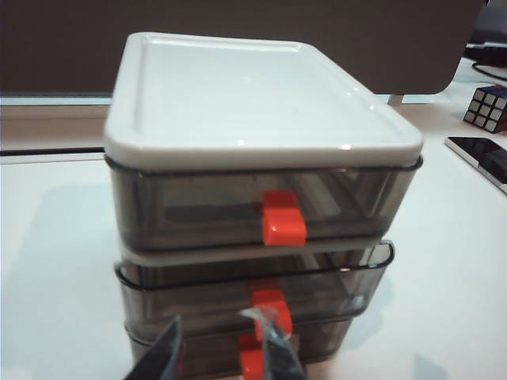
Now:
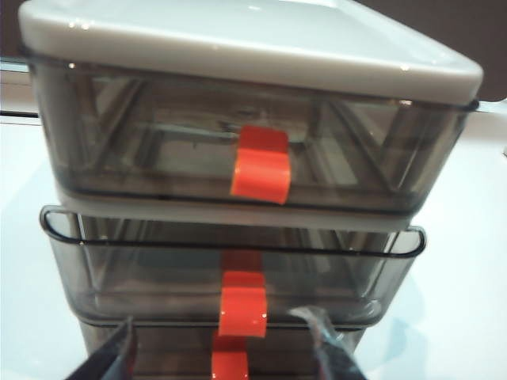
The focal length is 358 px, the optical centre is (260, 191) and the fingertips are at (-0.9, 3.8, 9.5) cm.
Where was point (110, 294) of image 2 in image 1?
[162, 320]
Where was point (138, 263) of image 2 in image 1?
[183, 294]
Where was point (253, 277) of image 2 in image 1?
[273, 294]
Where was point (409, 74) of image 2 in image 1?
[374, 149]
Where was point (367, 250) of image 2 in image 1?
[353, 264]
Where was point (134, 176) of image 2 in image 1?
[184, 235]
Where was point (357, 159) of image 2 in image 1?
[337, 191]
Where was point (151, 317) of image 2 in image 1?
[195, 333]
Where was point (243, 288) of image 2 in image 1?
[266, 302]
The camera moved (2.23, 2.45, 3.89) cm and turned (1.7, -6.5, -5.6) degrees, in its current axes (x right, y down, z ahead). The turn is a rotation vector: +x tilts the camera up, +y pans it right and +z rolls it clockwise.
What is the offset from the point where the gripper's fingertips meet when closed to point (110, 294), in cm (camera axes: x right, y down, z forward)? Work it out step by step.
Same point in image 1: (162, 320)
Lens distortion: small
With the camera's turn undone = (162, 320) rotated by (-1.7, 6.5, 5.6) degrees = (191, 320)
Parallax in x = 191 - 110 = 81 px
Pixels from centre = 191 - 260 = -69 px
Depth = (focal length * move right - pixels from centre * move ahead) / parallax = (358 * 2.23 - (-69) * 3.89) / 81 = (798.34 - (-268.41)) / 81 = 1066.75 / 81 = 13.2 cm
Right of the camera = (x - centre x) * depth / focal length = (110 - 260) * 13.2 / 358 = -5.5 cm
Down from the camera = (y - centre y) * depth / focal length = (294 - 191) * 13.2 / 358 = 3.8 cm
From the fingertips = (right, down, depth) - fingertips = (-5.5, 3.8, 13.2) - (-0.9, 3.8, 9.5) = (-4.6, 0.0, 3.7) cm
Would closing now pinch that exact spot? no
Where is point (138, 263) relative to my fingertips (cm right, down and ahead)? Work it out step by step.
Same point in image 1: (183, 294)
Lens distortion: small
With the camera's turn undone = (183, 294) rotated by (-1.7, 6.5, 5.6) degrees = (214, 298)
Parallax in x = 214 - 138 = 76 px
Pixels from centre = 214 - 260 = -46 px
Depth = (focal length * move right - pixels from centre * move ahead) / parallax = (358 * 2.23 - (-46) * 3.89) / 76 = (798.34 - (-178.94)) / 76 = 977.28 / 76 = 12.9 cm
Right of the camera = (x - centre x) * depth / focal length = (138 - 260) * 12.9 / 358 = -4.4 cm
Down from the camera = (y - centre y) * depth / focal length = (263 - 191) * 12.9 / 358 = 2.6 cm
From the fingertips = (right, down, depth) - fingertips = (-4.4, 2.6, 12.9) - (-0.9, 3.8, 9.5) = (-3.5, -1.2, 3.4) cm
Would closing now pinch that exact spot? no
